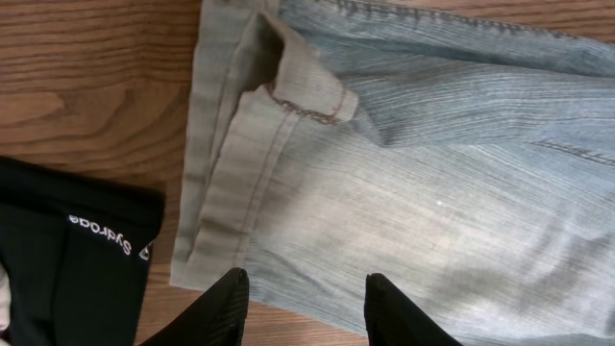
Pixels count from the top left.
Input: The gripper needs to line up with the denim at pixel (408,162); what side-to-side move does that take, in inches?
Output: 2.5 in to the right or so.
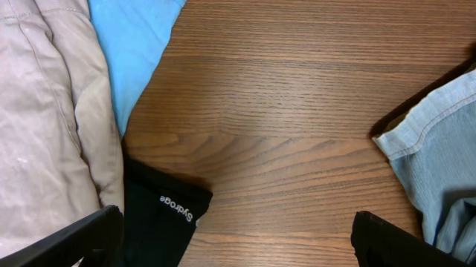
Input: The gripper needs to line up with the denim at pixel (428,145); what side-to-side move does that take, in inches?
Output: 9.2 in to the right or so.
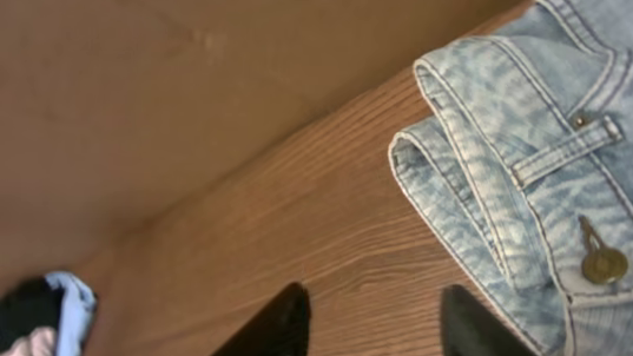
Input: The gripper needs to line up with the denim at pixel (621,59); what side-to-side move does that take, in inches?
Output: 4.6 in to the right or so.
